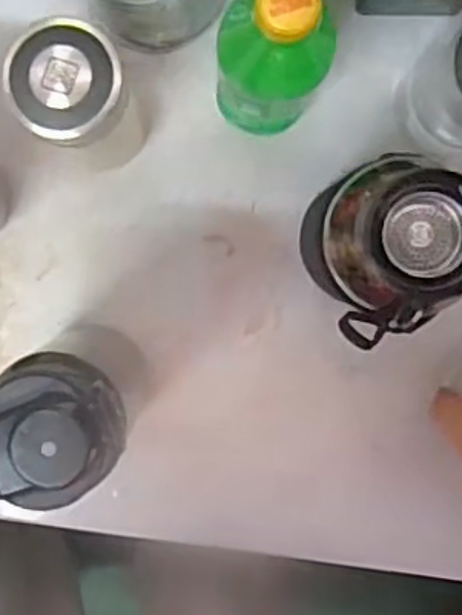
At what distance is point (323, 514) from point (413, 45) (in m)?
0.32

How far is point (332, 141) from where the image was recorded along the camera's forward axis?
596mm

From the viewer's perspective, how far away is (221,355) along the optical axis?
24.12 inches

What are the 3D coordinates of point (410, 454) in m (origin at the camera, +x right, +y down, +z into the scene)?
(0.116, 0.095, 0.589)

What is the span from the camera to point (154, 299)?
24.00 inches

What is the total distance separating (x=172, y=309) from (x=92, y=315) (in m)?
0.06

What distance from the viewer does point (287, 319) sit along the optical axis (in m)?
0.61

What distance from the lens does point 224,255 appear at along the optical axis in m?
0.61

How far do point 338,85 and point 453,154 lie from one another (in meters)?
0.09

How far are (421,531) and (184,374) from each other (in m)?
0.18

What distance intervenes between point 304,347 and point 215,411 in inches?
3.00

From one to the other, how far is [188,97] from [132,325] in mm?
164

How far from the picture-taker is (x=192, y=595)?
0.88 m

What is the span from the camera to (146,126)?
596 mm

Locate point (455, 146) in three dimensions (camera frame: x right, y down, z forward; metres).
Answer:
(0.150, -0.110, 0.598)

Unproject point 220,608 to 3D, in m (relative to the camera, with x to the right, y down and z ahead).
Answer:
(-0.013, 0.296, 0.878)

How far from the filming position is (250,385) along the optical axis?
0.61 meters

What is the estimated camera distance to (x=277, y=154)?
598mm
